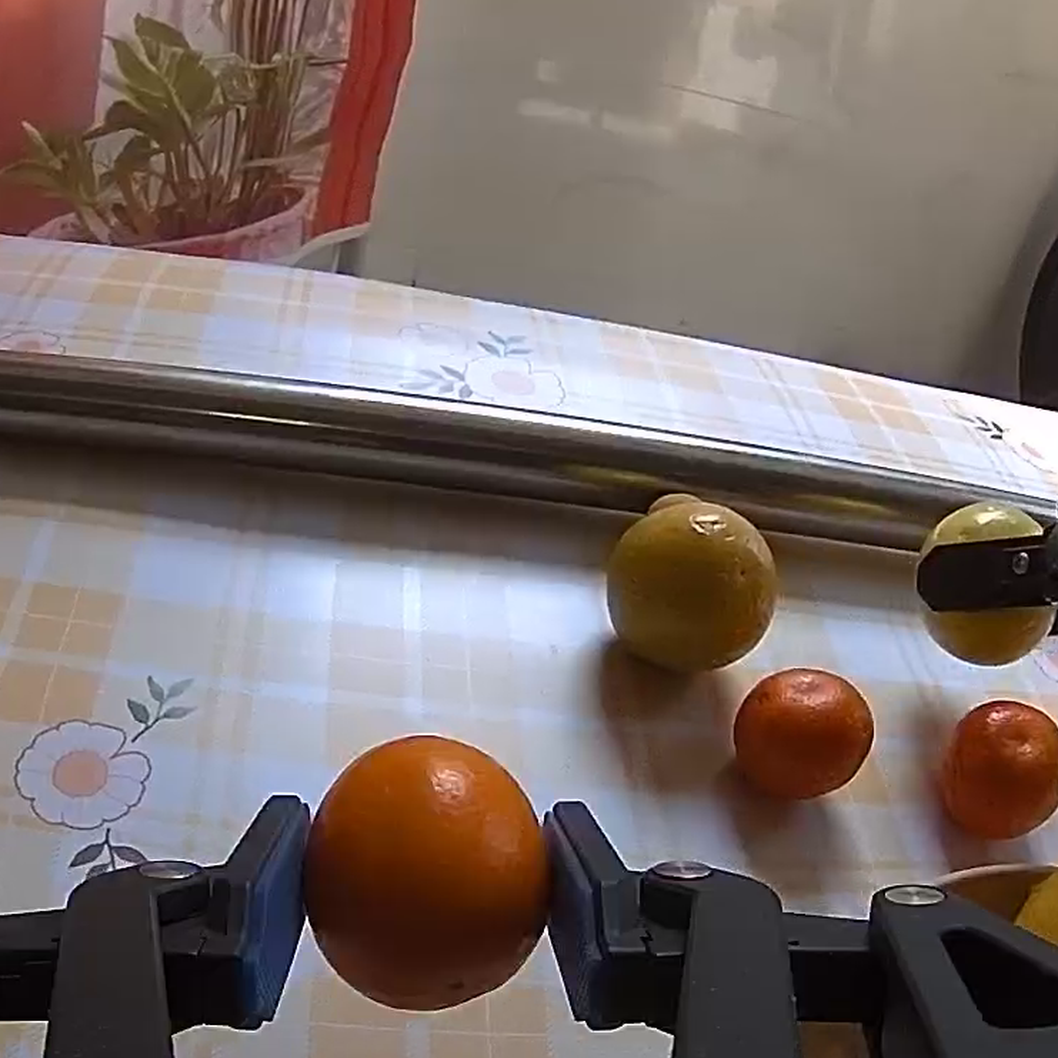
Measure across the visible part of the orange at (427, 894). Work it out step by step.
Physical size ~ 3.7 cm
Edges: (427, 736), (427, 1011)
Size in pixels = 1011 - 736 = 275 px
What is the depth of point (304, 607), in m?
0.29
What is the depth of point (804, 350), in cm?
153.7
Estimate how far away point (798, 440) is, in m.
0.41
